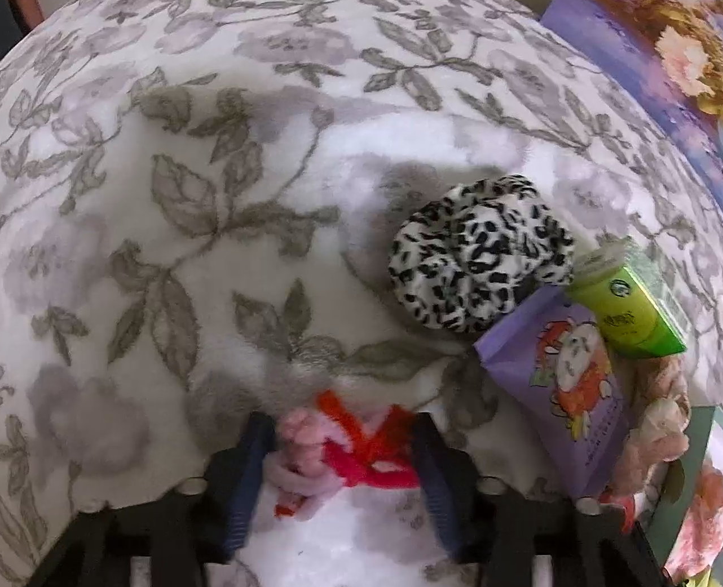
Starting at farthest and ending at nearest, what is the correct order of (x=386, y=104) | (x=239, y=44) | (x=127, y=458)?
(x=239, y=44) > (x=386, y=104) > (x=127, y=458)

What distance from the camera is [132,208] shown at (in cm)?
12.8

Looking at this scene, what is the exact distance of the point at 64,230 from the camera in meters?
0.12

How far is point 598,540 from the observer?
49 millimetres

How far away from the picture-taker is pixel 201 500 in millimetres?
65

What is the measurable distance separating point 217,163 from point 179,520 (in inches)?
5.55

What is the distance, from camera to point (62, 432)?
0.10 m

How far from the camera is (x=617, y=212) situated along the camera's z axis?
0.592ft

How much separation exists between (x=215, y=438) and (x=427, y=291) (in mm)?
94

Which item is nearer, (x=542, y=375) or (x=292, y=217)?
(x=542, y=375)

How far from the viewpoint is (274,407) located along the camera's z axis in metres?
0.12

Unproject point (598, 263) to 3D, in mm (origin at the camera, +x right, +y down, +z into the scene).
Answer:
(108, -17, 131)

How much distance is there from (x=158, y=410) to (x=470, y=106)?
0.729ft

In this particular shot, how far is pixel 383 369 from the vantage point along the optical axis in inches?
5.08

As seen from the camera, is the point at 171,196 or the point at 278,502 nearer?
the point at 278,502

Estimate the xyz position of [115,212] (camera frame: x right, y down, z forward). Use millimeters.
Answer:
(-111, -41, 126)

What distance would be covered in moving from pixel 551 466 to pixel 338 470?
10.4 centimetres

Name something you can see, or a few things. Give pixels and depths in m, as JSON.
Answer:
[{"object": "pipe-cleaner flower", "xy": [339, 453], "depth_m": 0.104}, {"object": "floral blanket", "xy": [170, 227], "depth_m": 0.129}]
